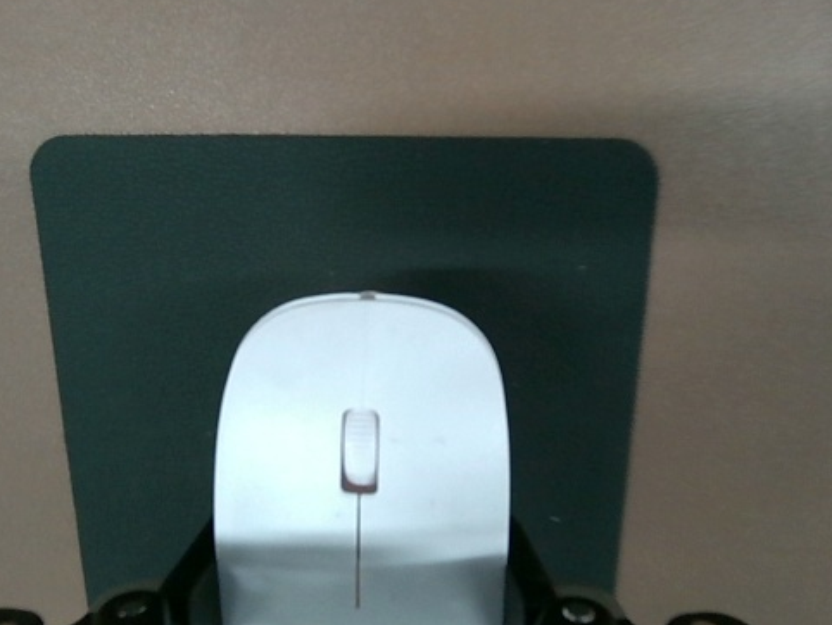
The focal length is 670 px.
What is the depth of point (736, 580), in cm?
19.7
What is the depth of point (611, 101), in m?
0.165
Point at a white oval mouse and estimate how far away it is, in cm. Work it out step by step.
Position in the image: (361, 460)
Endpoints: (214, 508), (508, 508)
Apparent size = 508 − 214 = 294 px
Physical size ≈ 5.6 cm
Distance from the camera = focal length × physical size / apparent size = 670 × 5.6 / 294 = 12.8 cm
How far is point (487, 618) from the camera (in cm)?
13.0
